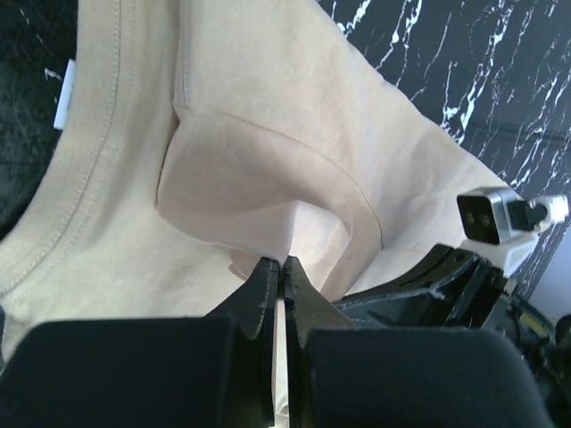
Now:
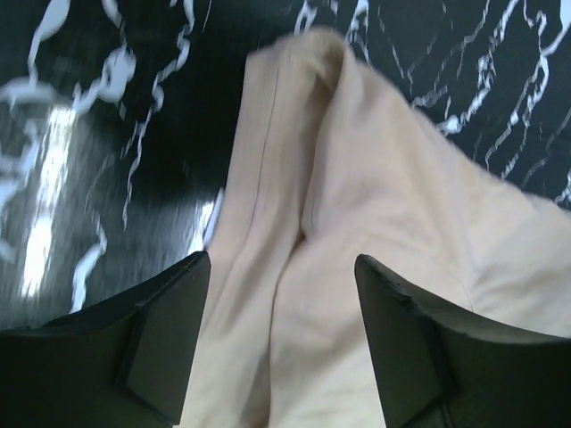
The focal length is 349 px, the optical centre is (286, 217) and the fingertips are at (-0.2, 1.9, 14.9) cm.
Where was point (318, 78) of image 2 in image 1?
out of view
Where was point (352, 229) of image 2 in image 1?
[233, 119]
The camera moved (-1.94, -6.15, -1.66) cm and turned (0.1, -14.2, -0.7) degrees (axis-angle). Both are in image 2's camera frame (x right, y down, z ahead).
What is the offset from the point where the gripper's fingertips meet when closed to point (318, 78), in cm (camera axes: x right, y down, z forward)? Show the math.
Same point in image 1: out of view, so can't triangulate
Depth by eye ≈ 17.2 cm
Right of the camera = (x − centre x) × depth ÷ focal length = (318 − 286) × 17.2 ÷ 349 = 1.6 cm
Down from the camera = (y − centre y) × depth ÷ focal length = (78 − 217) × 17.2 ÷ 349 = -6.9 cm
From the fingertips = (right, down, depth) − fingertips = (1.6, -6.9, 17.2) − (-0.2, 1.9, 14.9) = (1.8, -8.8, 2.3) cm
Would closing now pinch that exact spot? no
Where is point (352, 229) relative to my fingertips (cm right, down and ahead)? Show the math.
Same point in image 1: (233, 119)
Lens distortion: small
Without the rotation = (233, 119) rotated by (-0.1, 14.2, 0.7) degrees = (321, 120)
Parallax in y = 120 − 229 = -109 px
Pixels from centre = 120 − 217 = -97 px
Depth = (focal length × move down − pixels from centre × move ahead) ÷ parallax = (349 × (-6.15) − (-97) × (-1.66)) ÷ (-109) = (-2146.35 − 161.02) ÷ (-109) = -2307.37 ÷ (-109) = 21.2 cm
Right of the camera = (x − centre x) × depth ÷ focal length = (352 − 286) × 21.2 ÷ 349 = 4.0 cm
Down from the camera = (y − centre y) × depth ÷ focal length = (229 − 217) × 21.2 ÷ 349 = 0.7 cm
From the fingertips = (right, down, depth) − fingertips = (4.0, 0.7, 21.2) − (-0.2, 1.9, 14.9) = (4.2, -1.2, 6.3) cm
Would closing now pinch that exact spot? no
